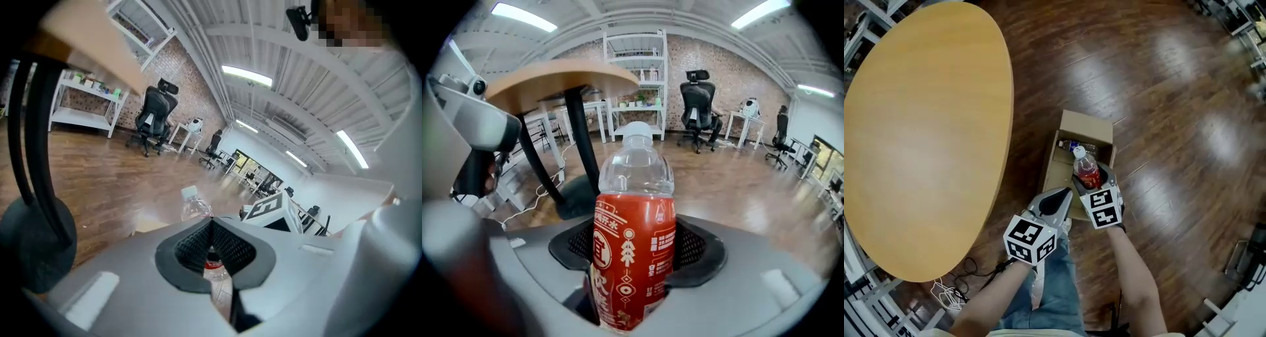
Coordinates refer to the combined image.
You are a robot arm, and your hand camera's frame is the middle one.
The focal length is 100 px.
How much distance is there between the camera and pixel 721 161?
3.862 ft

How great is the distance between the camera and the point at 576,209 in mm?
677

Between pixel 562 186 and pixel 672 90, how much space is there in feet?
8.56

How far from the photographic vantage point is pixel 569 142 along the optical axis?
216.6 cm

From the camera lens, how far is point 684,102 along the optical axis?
1.27m

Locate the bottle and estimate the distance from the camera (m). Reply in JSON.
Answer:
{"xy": [635, 244], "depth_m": 0.052}

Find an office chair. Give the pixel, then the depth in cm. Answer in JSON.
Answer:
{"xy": [699, 107], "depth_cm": 113.2}

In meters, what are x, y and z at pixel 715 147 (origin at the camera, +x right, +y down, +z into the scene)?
(1.571, -0.378, 1.585)

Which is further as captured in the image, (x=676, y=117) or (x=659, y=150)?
(x=676, y=117)

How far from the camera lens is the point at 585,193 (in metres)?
0.82

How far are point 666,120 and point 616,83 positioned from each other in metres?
2.20

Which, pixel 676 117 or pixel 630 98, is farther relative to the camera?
pixel 676 117

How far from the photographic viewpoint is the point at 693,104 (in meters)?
1.17

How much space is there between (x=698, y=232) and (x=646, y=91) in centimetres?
247.4

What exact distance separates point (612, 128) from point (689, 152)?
1.42 m

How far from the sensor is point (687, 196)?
0.74 meters

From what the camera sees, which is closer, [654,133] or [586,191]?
[586,191]

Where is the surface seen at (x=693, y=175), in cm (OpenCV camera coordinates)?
(62.9, 9.1, 95.2)

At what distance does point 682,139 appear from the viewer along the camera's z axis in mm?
1643
